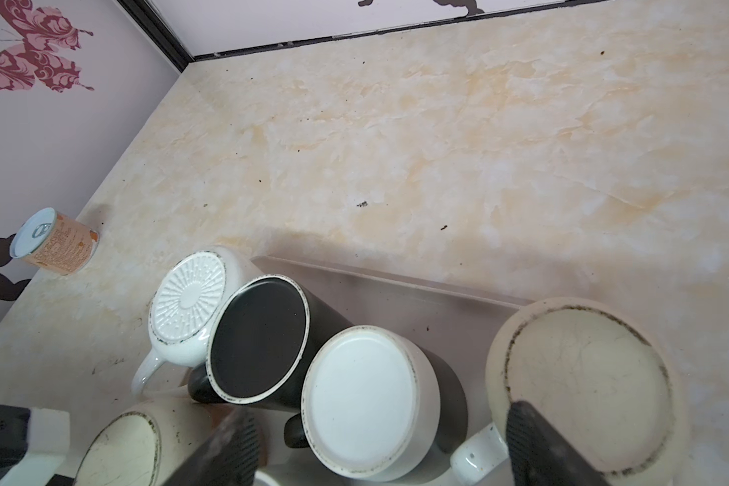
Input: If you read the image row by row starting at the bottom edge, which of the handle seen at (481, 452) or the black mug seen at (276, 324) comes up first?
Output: the handle
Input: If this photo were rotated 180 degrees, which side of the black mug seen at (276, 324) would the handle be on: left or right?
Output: left
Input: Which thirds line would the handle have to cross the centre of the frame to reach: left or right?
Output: left
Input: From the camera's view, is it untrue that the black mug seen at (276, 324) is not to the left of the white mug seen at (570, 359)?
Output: yes
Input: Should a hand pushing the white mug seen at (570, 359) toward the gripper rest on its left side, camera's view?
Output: no
